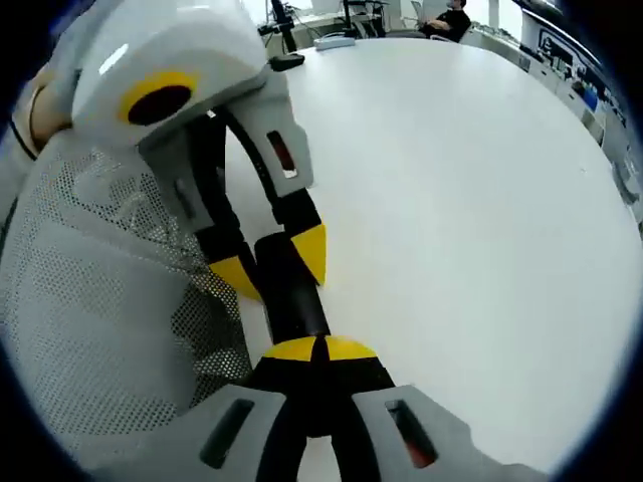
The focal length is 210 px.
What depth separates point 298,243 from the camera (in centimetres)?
12.2

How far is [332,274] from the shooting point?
0.158 meters

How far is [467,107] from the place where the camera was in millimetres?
213

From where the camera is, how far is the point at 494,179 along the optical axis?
15.9 centimetres

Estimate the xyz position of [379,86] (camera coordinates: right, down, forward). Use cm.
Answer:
(9.7, -24.8, 26.2)

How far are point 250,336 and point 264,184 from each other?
0.114 meters

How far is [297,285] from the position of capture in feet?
0.460

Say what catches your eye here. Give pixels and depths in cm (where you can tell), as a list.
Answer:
- person [448, 20]
- remote [292, 301]: 13.5 cm

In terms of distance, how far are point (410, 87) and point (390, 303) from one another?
12.91 inches

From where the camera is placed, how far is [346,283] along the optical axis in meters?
0.153

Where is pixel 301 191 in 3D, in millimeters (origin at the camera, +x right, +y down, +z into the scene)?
(-9, -27, 110)

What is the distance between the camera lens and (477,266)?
0.134 metres

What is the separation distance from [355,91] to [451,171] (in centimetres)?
20.0

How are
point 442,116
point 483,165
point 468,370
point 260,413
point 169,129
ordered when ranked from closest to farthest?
1. point 260,413
2. point 169,129
3. point 468,370
4. point 483,165
5. point 442,116

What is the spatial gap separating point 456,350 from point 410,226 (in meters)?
0.106

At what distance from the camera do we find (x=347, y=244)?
0.165 m

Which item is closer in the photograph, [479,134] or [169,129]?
[169,129]

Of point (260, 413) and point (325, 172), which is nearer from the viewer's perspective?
point (260, 413)
